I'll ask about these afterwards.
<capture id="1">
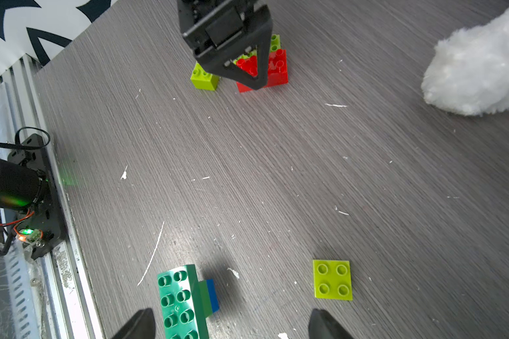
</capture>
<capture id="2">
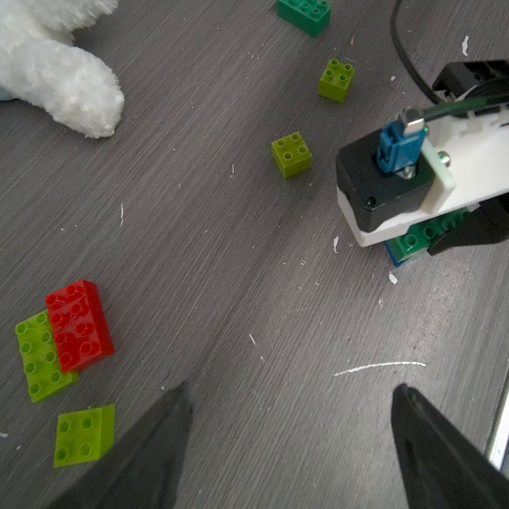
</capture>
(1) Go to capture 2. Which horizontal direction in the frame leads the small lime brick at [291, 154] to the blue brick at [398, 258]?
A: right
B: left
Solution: A
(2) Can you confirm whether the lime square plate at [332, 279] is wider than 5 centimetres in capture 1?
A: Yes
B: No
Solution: B
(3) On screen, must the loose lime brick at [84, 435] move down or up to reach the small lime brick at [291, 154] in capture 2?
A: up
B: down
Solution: A
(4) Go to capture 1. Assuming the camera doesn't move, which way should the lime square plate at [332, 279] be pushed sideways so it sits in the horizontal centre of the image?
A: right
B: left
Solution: B
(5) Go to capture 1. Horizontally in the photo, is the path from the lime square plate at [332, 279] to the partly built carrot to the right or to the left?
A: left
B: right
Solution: A
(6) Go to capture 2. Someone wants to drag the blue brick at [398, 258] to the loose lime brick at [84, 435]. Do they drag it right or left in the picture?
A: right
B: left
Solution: B
